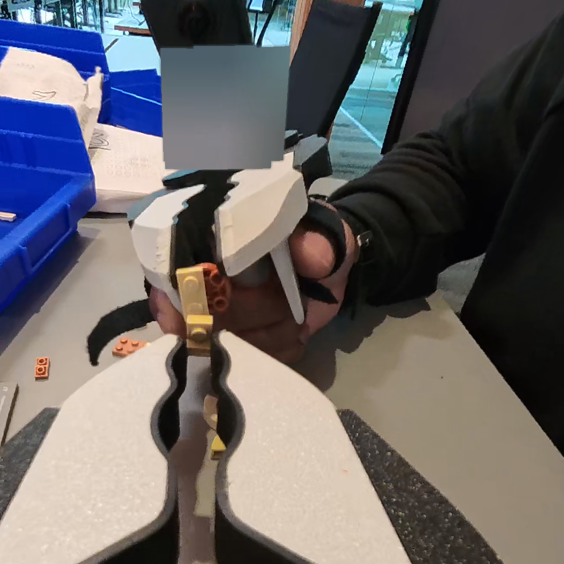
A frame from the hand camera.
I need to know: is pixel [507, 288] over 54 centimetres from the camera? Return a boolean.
False
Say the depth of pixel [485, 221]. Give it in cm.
39.0 centimetres
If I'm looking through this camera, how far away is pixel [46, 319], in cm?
28.4 centimetres
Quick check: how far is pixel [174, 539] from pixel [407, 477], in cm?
4.4 centimetres
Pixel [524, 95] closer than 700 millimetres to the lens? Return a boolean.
True
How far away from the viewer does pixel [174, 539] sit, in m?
0.065 metres
